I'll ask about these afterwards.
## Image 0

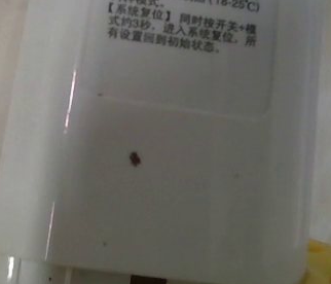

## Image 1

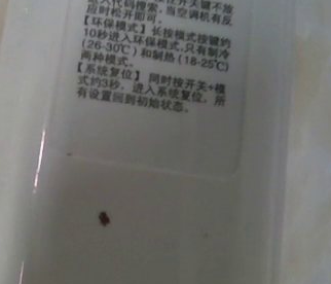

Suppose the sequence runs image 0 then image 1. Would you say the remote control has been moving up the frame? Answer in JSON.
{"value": "no"}
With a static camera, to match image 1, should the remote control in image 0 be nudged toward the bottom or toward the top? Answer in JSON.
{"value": "toward the bottom"}
